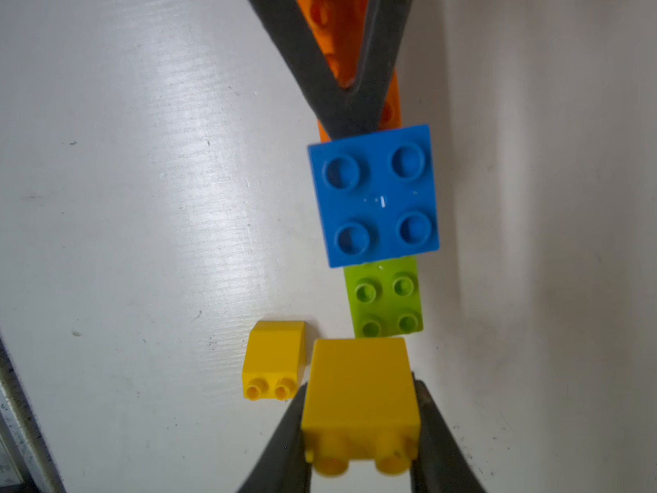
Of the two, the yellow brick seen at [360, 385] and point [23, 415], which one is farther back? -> point [23, 415]
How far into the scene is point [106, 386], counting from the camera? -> around 8.2 inches
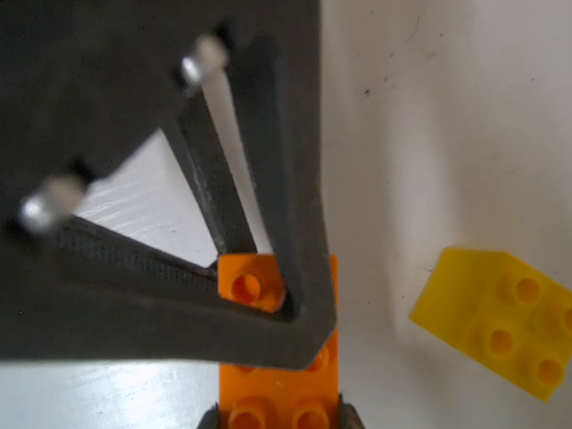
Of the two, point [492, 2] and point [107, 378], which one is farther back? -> point [492, 2]
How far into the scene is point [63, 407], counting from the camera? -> around 5.1 inches
